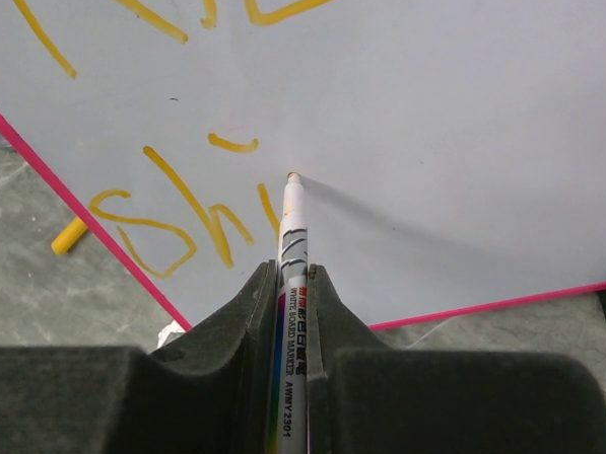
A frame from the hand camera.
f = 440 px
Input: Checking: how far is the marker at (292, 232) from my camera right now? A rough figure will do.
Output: 15 centimetres.
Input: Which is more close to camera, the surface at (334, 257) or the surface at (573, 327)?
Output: The surface at (334, 257).
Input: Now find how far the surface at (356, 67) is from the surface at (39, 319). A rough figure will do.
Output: 32 centimetres.
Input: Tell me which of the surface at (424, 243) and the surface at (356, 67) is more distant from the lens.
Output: The surface at (424, 243).
